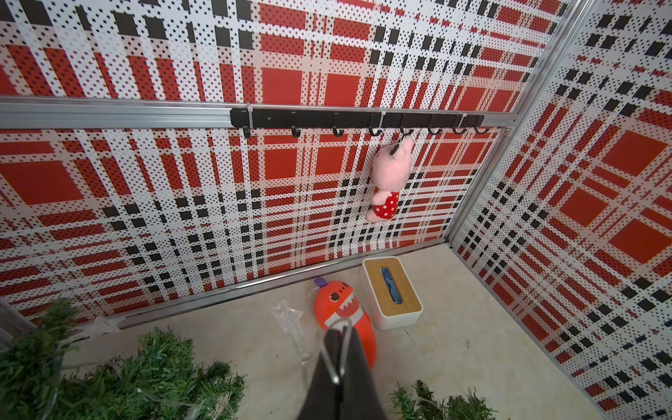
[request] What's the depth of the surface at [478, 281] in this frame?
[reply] around 0.799 m
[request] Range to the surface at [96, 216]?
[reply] around 0.422 m
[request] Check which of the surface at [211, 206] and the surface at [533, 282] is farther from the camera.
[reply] the surface at [533, 282]
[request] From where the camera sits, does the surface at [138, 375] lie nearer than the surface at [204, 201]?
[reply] yes
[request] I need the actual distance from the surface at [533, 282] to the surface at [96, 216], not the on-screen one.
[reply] around 1.090 m
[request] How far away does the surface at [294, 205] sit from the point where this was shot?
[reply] around 0.604 m
